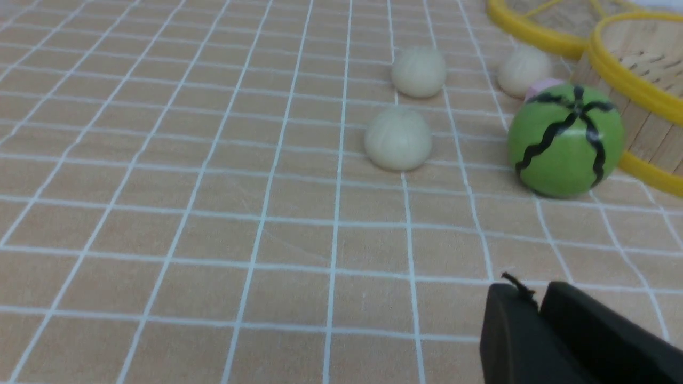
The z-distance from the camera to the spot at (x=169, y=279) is 10.6 in.
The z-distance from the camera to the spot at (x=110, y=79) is 16.6 in.
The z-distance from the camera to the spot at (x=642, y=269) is 12.2 in.
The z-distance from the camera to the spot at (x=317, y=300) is 10.6 in.
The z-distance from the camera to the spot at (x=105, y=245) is 11.2 in.
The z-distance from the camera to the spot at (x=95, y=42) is 18.6 in.
